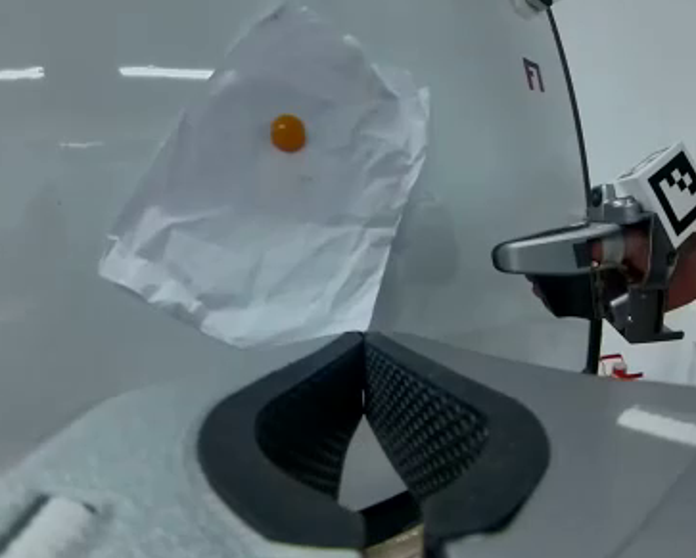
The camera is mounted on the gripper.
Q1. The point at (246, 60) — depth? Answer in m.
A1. 0.198

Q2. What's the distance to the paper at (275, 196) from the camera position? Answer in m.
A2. 0.231

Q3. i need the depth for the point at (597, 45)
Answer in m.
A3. 0.712

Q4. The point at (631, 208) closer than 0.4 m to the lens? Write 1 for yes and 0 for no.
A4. 1

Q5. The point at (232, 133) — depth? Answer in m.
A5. 0.209

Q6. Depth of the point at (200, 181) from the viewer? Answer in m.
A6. 0.207

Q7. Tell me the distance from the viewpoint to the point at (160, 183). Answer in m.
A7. 0.197

